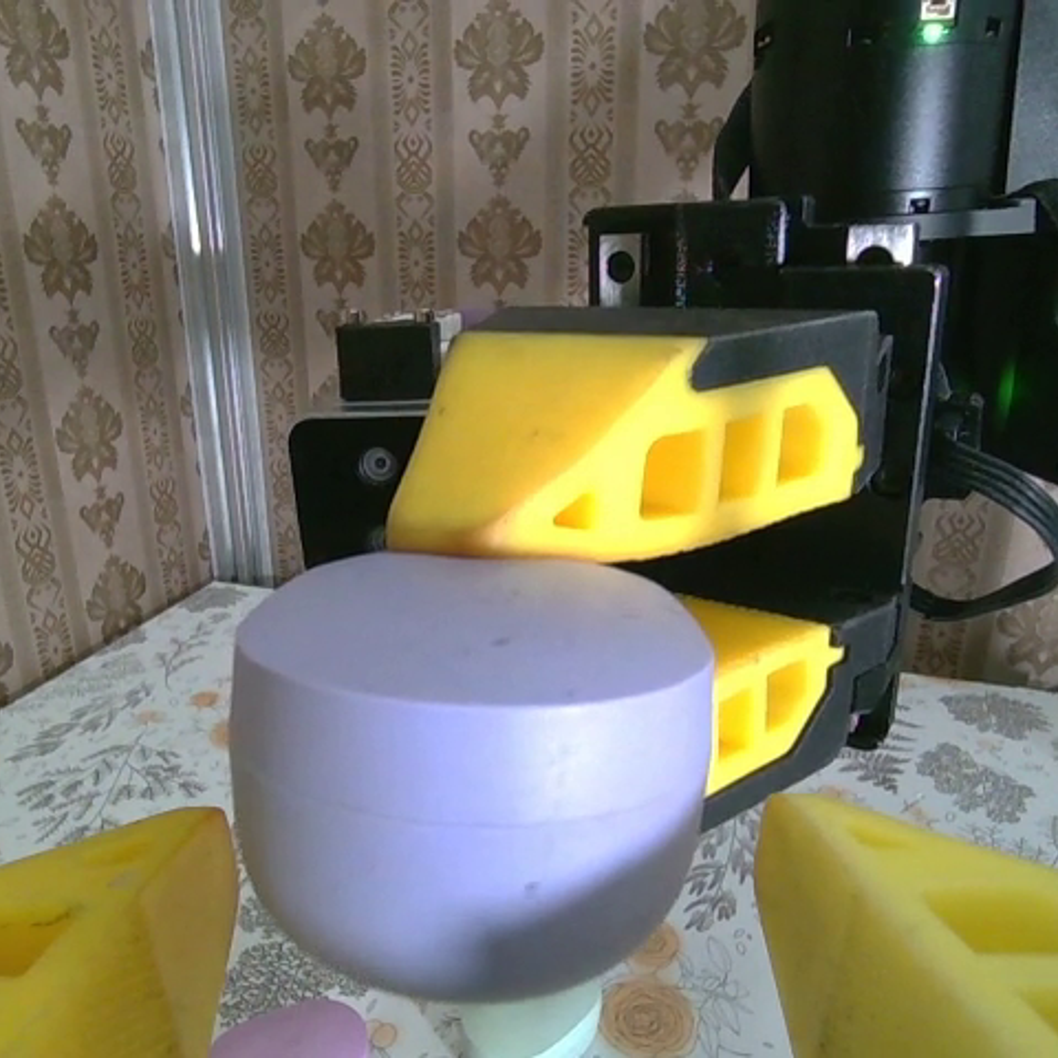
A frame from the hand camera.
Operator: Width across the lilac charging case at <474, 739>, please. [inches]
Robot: Best guess: 1.5 in.
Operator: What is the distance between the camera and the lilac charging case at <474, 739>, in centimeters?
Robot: Maybe 6.0 cm.
